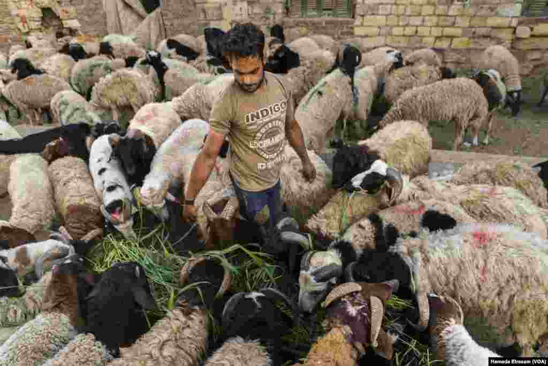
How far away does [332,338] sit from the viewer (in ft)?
7.68

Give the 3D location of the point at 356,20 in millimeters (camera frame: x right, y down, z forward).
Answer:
(2187, -4289, 9242)

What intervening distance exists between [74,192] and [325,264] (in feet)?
10.6

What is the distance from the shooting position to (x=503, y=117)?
7895 mm

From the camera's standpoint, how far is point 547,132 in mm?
7062

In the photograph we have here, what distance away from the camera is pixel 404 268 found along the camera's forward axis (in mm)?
2984

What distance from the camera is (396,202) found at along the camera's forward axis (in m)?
3.76

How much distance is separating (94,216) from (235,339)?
2.33 metres

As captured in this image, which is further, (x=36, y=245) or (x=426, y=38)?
(x=426, y=38)

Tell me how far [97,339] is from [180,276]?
0.88 meters

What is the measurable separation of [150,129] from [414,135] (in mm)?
3845

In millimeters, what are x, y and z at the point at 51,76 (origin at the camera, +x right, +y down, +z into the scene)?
(-5089, -2425, 7996)

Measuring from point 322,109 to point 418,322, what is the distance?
160 inches

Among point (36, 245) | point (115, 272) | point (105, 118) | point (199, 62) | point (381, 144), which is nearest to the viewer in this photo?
point (115, 272)

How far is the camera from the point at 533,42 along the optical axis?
8672 mm

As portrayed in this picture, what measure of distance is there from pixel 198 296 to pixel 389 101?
6.12 m

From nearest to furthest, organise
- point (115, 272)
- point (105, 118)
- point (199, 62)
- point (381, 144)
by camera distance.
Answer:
point (115, 272) < point (381, 144) < point (105, 118) < point (199, 62)

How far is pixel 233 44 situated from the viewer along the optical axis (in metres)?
2.14

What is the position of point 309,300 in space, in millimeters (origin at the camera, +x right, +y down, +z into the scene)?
(299, 984, 2934)

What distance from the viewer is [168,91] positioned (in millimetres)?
7703

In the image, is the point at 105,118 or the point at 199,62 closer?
the point at 105,118

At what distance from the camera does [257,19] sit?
974 cm

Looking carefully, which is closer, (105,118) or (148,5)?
(105,118)
